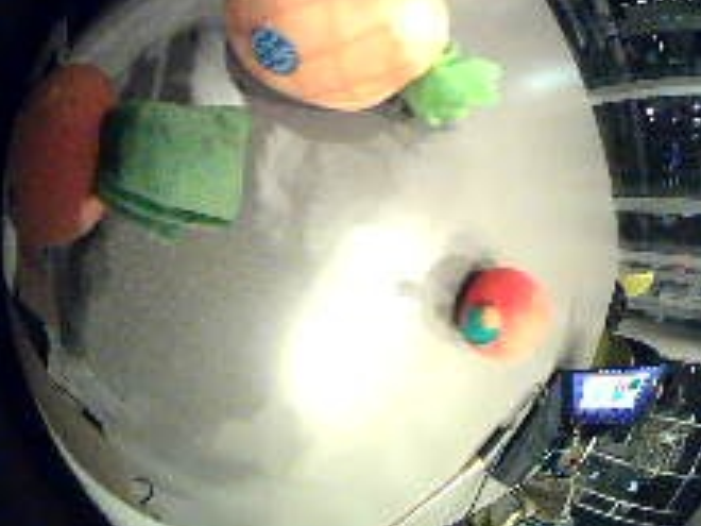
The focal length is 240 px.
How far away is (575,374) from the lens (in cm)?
30.5

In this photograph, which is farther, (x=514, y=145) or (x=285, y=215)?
(x=514, y=145)

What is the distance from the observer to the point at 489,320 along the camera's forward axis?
129 mm

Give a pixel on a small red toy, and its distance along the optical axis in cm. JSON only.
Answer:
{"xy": [505, 310], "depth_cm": 13.3}

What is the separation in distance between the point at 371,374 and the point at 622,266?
3719 mm

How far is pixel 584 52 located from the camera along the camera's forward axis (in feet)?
2.419

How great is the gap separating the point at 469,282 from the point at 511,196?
105 mm

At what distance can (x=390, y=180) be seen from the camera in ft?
0.487

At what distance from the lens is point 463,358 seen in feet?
0.682

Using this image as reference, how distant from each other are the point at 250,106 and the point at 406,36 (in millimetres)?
87

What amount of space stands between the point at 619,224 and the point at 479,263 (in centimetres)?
354.3

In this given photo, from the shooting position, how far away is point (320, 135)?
12.8 centimetres

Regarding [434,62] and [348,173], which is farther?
[348,173]

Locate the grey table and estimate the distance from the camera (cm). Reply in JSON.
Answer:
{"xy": [355, 361], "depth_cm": 16.1}

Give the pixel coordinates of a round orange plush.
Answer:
(339,14)

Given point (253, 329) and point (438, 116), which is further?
point (253, 329)

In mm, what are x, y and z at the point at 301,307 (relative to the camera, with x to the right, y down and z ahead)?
(-29, 25, 141)

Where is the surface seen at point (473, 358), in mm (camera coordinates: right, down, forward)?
(118, 103, 215)

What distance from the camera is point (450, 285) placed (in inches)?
7.27

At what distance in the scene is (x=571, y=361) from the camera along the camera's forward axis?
0.406 metres

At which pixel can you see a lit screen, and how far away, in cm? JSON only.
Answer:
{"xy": [613, 393], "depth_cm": 26.7}
